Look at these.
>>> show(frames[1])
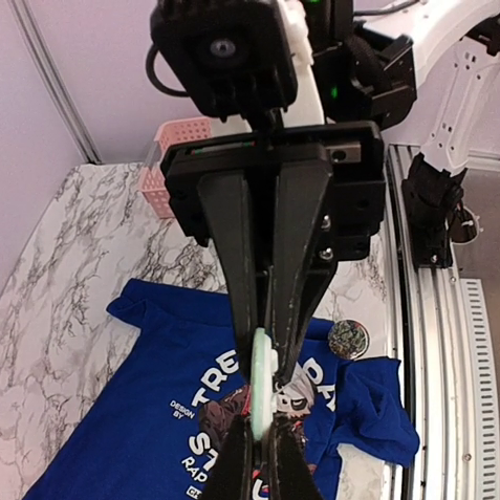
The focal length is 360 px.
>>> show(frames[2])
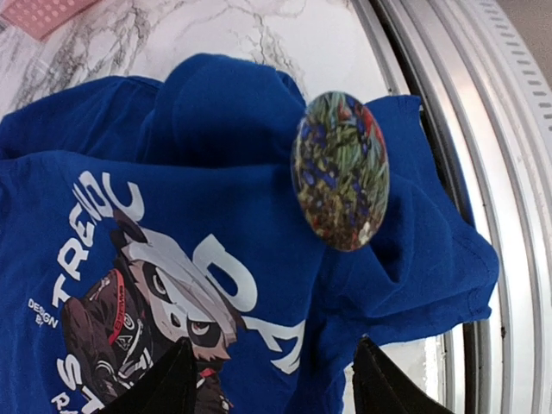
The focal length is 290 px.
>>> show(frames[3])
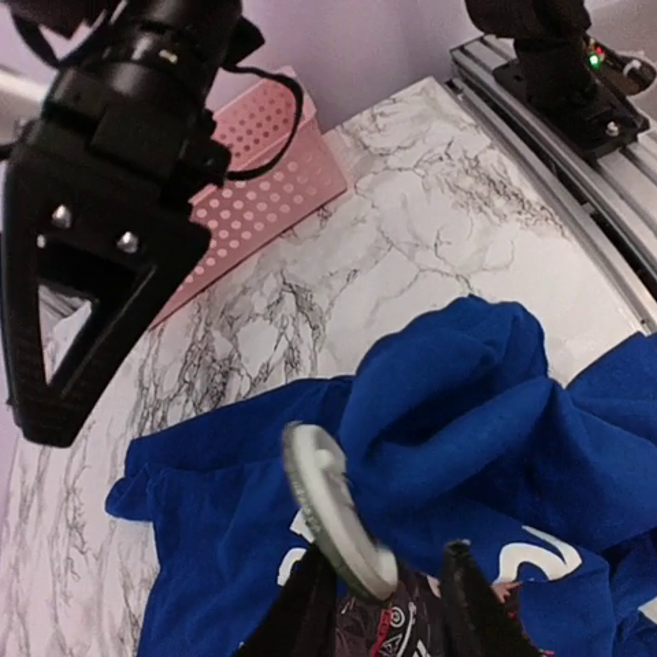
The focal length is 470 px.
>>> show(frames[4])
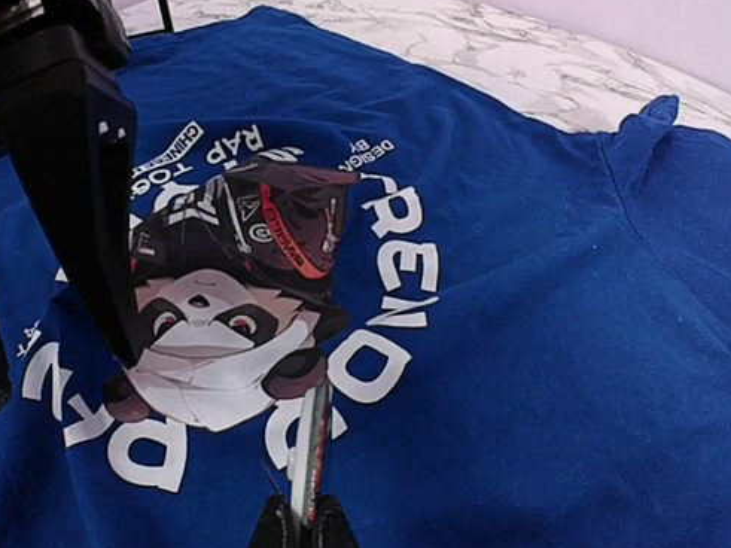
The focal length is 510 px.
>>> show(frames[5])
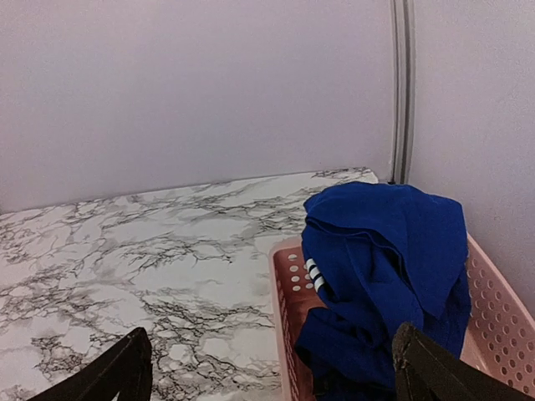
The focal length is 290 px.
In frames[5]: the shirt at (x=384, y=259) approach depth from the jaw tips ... 3.9 in.
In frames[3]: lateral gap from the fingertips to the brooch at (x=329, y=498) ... Left 0.4 in.
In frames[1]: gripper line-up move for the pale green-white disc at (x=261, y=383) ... Right 0.0 in; up 0.5 in.
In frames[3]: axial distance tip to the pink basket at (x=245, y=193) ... 13.2 in.
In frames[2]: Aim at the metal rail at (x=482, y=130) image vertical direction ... Up.
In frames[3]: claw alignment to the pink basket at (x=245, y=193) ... Left 4.9 in; up 1.0 in.
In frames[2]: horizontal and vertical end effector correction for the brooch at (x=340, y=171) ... Right 0.6 in; up 2.5 in.
